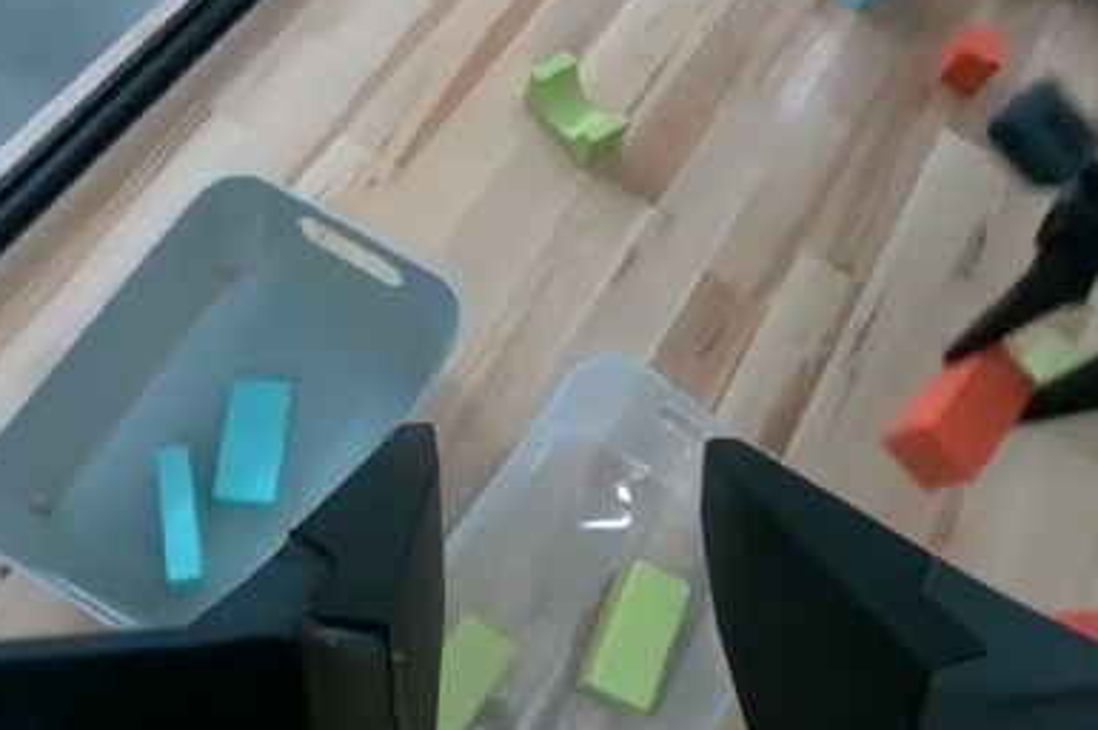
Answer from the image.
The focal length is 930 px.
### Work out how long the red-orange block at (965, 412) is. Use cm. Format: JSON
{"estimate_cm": 6.6}

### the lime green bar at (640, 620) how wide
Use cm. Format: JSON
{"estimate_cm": 3.4}

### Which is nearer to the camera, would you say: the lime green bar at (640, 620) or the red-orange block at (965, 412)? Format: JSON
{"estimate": "red-orange block"}

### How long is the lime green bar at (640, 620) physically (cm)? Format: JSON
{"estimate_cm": 6.1}

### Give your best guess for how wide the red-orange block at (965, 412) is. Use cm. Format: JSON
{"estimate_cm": 3.5}

